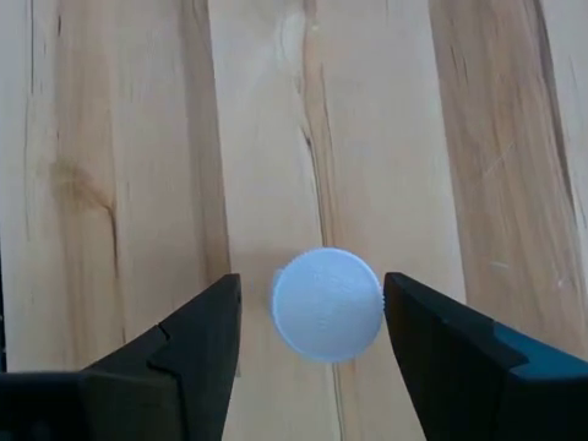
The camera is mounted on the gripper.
> Range to the surface at x=429, y=130 (centimetres)? Leave out the unit.
15.6
> What's the spatial distance between the surface at x=524, y=158 and the surface at x=221, y=207 (centimetres)? Leave out the unit.
11.8
> How far away from the viewer does the surface at x=221, y=207 sit (centimetres)? Leave out the unit.
15.6
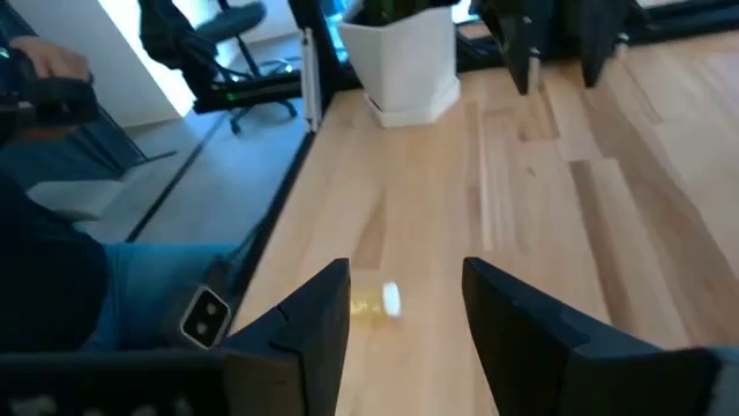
> Range to the surface at x=492, y=118 (centimetres)? Leave out the unit.
46.9
> What's the spatial distance between the surface at x=245, y=50 and the surface at x=274, y=246 (centimetres)? Leave out the unit.
295.2
> How far away from the viewer does the surface at x=274, y=246 sit (centimetres)? Leave out the unit.
40.8
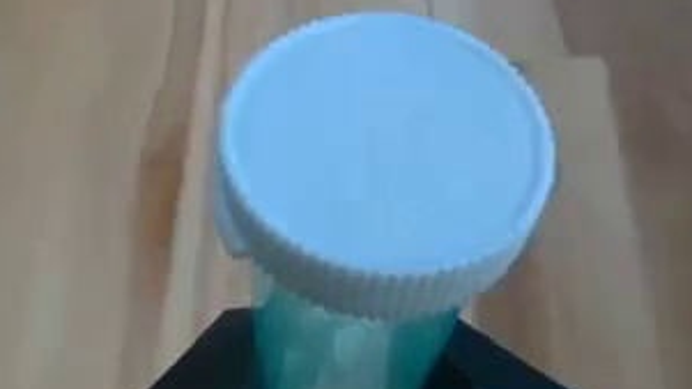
> Range to the surface at x=642, y=109 (centimetres)? Leave out the unit.
23.3
> What's the spatial distance between the surface at x=642, y=109 and the surface at x=398, y=164 (centimetres)? Leave out the unit.
19.2
> How far away from the viewer does the surface at x=21, y=90 sit (centimetres)? Leave out the unit.
26.3
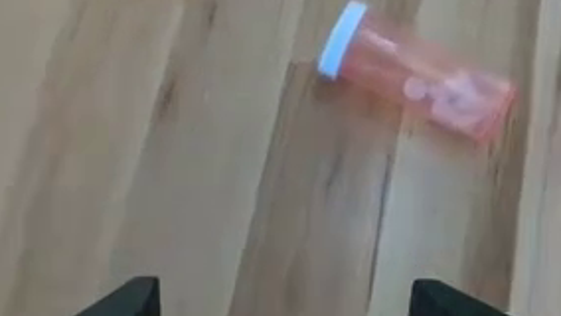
> Range to the surface at x=68, y=72 (centimetres)? Leave out the unit.
23.5
> What's the spatial distance between the surface at x=95, y=176 and the surface at x=46, y=301 (centimetres)? Leave out the unit.
4.5
> How far away from the viewer does the surface at x=46, y=301 sit (centimetres)? Leave out the unit.
20.1
